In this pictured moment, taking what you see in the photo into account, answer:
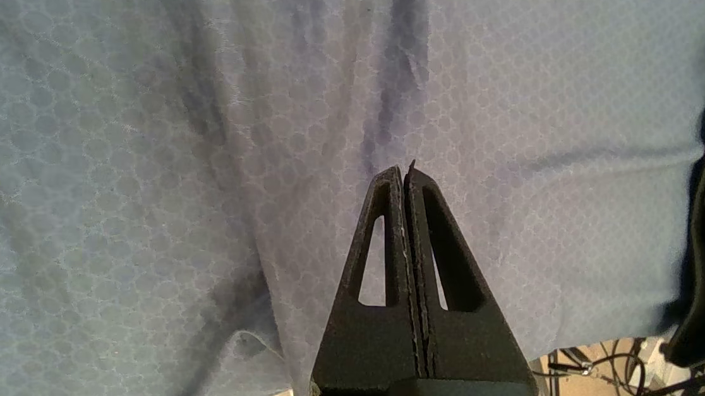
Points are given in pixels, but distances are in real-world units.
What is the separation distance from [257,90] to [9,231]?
0.302 ft

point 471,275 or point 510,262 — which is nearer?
point 471,275

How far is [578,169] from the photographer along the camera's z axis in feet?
0.69

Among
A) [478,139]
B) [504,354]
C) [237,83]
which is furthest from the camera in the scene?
[478,139]

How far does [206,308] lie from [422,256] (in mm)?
103

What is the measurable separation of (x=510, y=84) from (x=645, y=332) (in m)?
0.22

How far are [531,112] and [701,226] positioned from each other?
0.16m

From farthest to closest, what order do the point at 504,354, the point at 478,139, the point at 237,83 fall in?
the point at 478,139, the point at 237,83, the point at 504,354

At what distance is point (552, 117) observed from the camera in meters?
0.20

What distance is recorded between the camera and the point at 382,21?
164 millimetres

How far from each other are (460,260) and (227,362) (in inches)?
4.25

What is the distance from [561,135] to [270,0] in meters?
0.15

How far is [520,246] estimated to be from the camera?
0.20m

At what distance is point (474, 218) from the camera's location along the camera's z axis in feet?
0.61

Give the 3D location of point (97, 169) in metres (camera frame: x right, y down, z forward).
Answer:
(-0.084, -0.009, 0.137)

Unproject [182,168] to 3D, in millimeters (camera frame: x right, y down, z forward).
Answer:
(-60, -11, 147)

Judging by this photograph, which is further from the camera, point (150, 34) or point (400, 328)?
point (150, 34)

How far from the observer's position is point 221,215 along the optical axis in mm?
155

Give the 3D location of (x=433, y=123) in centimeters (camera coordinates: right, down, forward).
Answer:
(3.4, -3.1, 17.0)

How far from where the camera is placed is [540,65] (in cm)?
19.6

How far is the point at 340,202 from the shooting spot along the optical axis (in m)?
0.16

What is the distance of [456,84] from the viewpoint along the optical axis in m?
0.17

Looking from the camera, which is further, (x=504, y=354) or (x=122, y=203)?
(x=122, y=203)
